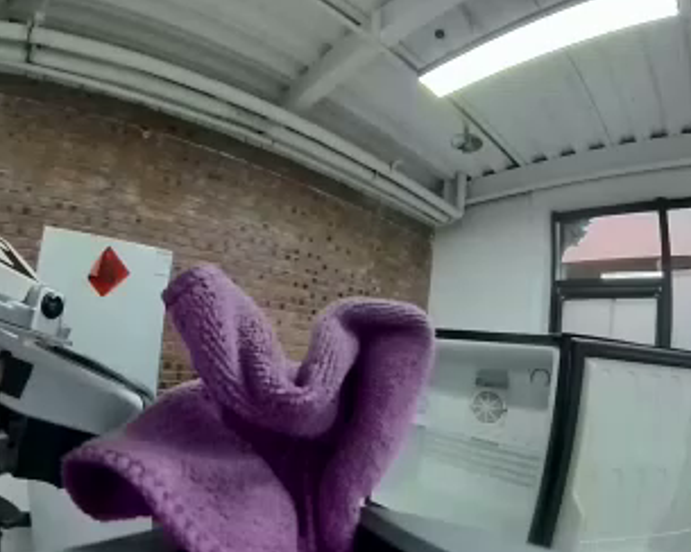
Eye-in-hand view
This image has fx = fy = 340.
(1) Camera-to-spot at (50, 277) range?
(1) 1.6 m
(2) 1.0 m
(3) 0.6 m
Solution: 2
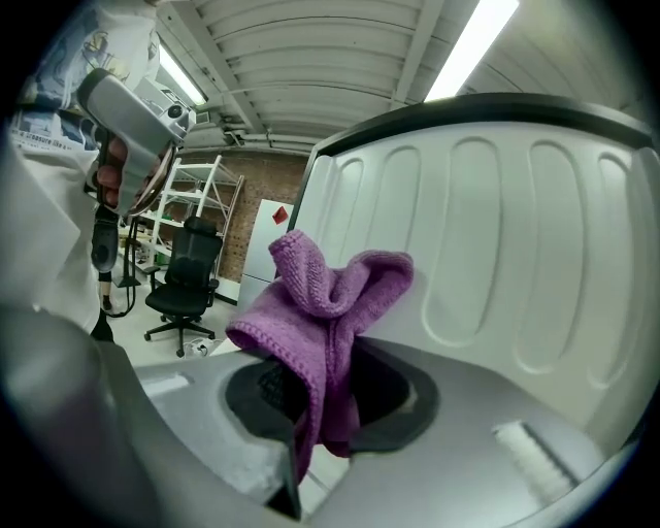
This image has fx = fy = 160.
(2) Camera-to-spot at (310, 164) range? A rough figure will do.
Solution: 0.2 m
